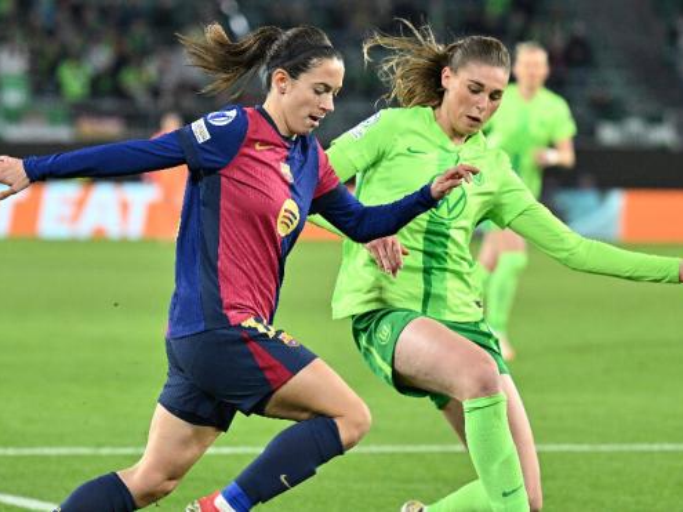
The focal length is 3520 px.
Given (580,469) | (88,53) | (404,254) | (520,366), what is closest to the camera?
(404,254)

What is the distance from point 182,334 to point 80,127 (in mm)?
41741

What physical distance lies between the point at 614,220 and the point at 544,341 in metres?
24.4

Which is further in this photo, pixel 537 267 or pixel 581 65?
pixel 581 65

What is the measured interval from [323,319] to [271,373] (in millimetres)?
20814

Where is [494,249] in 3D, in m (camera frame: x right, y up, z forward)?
(1.19, 0.05, 27.24)

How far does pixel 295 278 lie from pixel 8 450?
23008 mm

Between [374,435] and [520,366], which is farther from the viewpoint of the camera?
[520,366]

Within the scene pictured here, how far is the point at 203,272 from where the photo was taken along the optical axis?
36.7 feet

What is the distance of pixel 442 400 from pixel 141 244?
37996 millimetres

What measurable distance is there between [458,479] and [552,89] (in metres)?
43.4

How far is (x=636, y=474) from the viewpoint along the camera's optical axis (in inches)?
655

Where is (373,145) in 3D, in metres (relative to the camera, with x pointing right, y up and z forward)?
(0.12, 0.43, 13.55)

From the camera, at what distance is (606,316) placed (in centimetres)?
3375

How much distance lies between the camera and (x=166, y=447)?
1127 centimetres

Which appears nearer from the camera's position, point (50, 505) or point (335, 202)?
point (335, 202)

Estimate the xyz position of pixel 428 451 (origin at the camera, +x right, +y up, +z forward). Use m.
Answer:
(0.44, -1.00, 17.91)

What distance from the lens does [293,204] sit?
11.5 m

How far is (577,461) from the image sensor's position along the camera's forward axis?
57.0 feet

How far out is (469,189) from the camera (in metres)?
13.4

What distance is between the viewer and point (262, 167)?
11.3 meters

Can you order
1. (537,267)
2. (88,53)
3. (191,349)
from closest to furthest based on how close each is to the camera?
(191,349) → (537,267) → (88,53)

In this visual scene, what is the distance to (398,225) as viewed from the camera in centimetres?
1224
